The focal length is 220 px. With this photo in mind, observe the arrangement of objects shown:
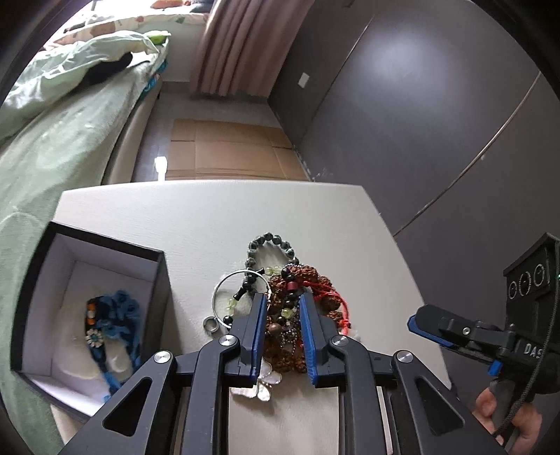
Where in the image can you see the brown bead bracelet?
(280, 347)

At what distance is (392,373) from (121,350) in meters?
0.160

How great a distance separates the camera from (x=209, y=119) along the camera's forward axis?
1048 mm

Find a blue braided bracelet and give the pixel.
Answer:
(116,322)

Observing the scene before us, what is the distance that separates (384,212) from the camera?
0.673 metres

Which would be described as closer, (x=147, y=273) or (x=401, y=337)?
(x=147, y=273)

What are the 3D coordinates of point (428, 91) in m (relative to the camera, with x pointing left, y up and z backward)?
(-0.455, 0.472, -0.423)

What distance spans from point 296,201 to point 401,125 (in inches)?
23.04

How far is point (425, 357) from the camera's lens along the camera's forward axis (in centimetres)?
20.0

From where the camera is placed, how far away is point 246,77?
113.8 centimetres

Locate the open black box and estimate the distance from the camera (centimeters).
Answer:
(105, 245), 10.6 centimeters

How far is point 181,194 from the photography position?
205 mm

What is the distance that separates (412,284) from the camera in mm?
257

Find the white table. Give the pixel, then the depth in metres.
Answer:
(210, 217), 0.205 metres

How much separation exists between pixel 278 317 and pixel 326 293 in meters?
0.055

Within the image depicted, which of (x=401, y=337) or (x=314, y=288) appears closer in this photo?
(x=314, y=288)

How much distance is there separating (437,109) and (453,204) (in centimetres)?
29.4

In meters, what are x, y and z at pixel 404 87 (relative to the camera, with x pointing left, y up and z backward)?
(-0.413, 0.528, -0.496)

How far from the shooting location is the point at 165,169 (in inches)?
29.93

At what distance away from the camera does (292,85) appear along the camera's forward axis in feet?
3.585

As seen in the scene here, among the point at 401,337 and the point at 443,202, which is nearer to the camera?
the point at 401,337
